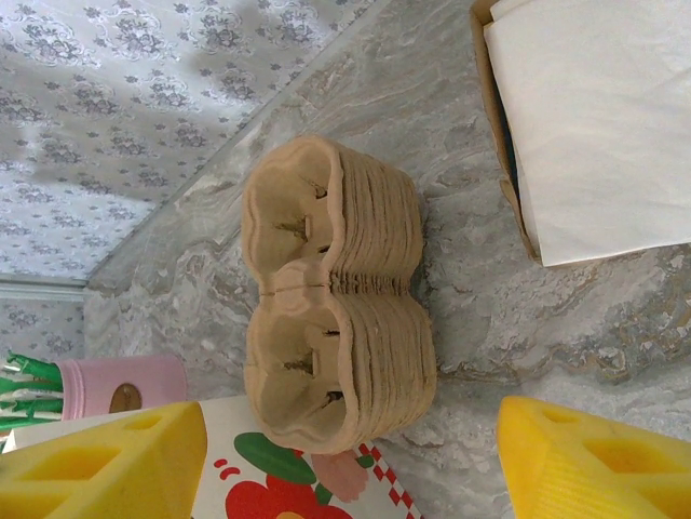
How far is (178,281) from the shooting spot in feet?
2.146

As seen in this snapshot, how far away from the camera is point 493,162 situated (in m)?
0.354

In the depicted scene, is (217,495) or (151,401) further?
(151,401)

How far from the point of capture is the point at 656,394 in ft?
0.866

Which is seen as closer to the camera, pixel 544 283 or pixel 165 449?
pixel 165 449

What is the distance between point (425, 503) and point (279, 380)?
0.170 metres

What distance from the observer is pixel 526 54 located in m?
0.297

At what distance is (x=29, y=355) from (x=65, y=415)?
46.8 centimetres

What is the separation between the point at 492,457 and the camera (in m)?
0.323

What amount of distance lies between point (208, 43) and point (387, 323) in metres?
0.401

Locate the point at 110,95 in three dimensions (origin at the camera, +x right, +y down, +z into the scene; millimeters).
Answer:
(-293, -204, 518)

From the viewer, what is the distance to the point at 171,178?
2.269 ft

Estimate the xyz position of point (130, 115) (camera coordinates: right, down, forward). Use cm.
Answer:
(-28.7, -19.1, 55.3)

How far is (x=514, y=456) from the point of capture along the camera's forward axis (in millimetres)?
86

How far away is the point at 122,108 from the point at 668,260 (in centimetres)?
60.0

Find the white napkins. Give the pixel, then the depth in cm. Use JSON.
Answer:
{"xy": [605, 119], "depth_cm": 26.3}

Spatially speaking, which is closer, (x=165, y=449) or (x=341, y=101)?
(x=165, y=449)

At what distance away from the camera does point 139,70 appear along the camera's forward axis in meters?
0.496
